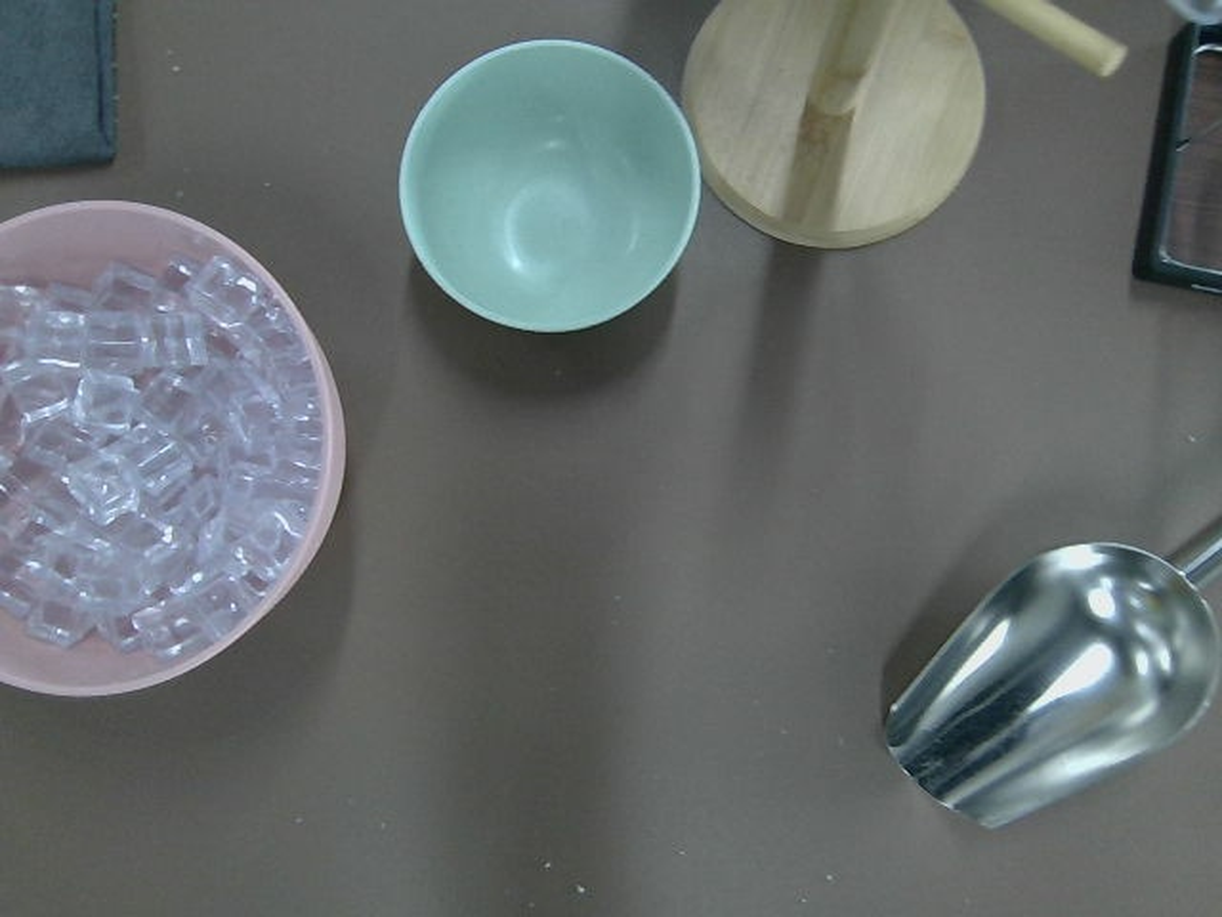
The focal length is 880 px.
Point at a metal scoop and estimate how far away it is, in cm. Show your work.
Pixel: (1051, 677)
Opposite edges: (1020, 569), (1124, 767)
Size in pixels = sqrt((1124 - 1020)^2 + (767 - 569)^2) = 224 px
True size: about 9.8 cm
Distance from the camera = focal length * true size / size in pixels = 880 * 9.8 / 224 = 38.5 cm
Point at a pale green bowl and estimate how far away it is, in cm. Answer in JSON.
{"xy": [548, 182], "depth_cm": 44.3}
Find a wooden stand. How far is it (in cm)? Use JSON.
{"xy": [835, 115], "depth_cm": 43.5}
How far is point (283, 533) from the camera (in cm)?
36.7
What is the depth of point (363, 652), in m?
0.44
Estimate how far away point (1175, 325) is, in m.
0.43
